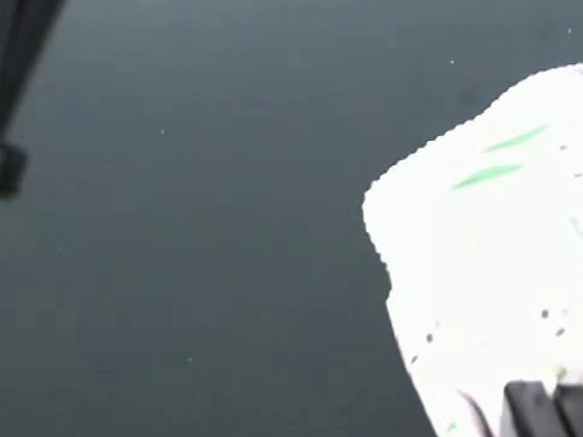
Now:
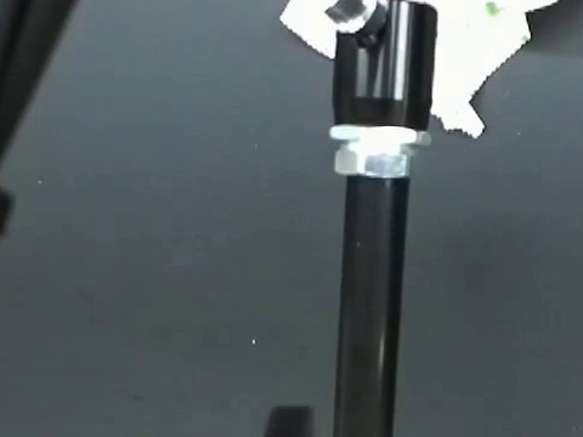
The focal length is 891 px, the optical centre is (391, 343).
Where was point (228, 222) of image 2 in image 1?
[381, 379]
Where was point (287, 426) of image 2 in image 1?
on the gripper
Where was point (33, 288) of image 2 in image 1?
out of view
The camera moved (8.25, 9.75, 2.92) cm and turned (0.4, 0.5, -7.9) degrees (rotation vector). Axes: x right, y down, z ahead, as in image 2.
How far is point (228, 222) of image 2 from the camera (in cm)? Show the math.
In image 1: (381, 379)
Lens distortion: small
Corrected for the turn = (381, 379) rotated by (-0.4, -0.5, 7.9) degrees = (368, 383)
Disparity in y = 383 - 222 = 161 px
Pixels from centre = 383 - 343 = 40 px
Depth = (focal length * move down - pixels from centre * move ahead) / disparity = (891 * 9.75 - 40 * 2.92) / 161 = (8687.25 - 116.8) / 161 = 8570.45 / 161 = 53.2 cm
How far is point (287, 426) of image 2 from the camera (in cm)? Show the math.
In image 1: it moves with the camera, so can't triangulate
Depth ≈ 14.9 cm
